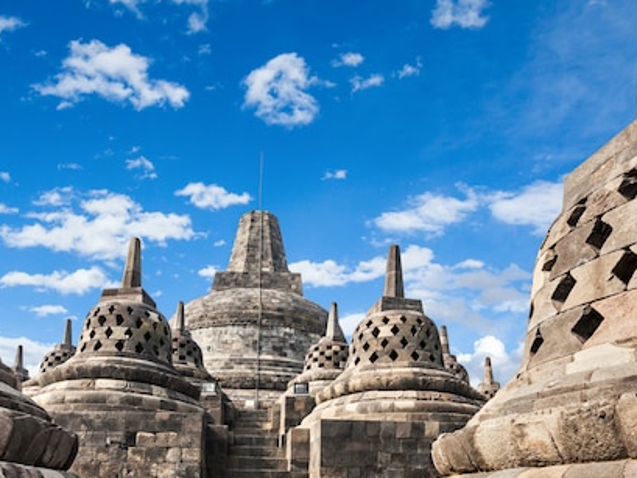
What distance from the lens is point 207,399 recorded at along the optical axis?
16473mm

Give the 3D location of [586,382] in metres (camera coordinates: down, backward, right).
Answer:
(0.76, -4.10, 1.42)

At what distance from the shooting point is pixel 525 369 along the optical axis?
500 cm

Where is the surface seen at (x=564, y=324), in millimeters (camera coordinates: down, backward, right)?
(527, -4719, 1501)

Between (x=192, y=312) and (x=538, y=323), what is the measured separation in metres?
25.0

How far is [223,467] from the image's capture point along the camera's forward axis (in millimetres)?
12703

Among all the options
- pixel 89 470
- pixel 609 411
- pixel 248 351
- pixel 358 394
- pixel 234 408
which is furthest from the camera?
pixel 248 351

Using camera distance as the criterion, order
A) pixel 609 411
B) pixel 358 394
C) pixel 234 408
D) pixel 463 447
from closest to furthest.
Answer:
pixel 609 411
pixel 463 447
pixel 358 394
pixel 234 408

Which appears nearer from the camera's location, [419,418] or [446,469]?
[446,469]

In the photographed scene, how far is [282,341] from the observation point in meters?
28.0

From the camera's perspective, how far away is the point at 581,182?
221 inches

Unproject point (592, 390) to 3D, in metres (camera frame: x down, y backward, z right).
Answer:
(0.79, -4.02, 1.42)

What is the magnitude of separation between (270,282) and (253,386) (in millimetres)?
7594

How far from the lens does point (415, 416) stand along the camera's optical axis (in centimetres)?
1292

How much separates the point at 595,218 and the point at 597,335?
2.74 ft

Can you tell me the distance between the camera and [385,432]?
11.7 m

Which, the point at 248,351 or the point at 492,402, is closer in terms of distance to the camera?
the point at 492,402

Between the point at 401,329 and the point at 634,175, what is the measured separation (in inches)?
392

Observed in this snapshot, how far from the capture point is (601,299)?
4.52m

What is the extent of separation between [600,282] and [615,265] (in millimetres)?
139

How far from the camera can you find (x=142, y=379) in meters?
12.8

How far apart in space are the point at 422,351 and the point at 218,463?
438 centimetres

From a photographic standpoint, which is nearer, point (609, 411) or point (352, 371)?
point (609, 411)
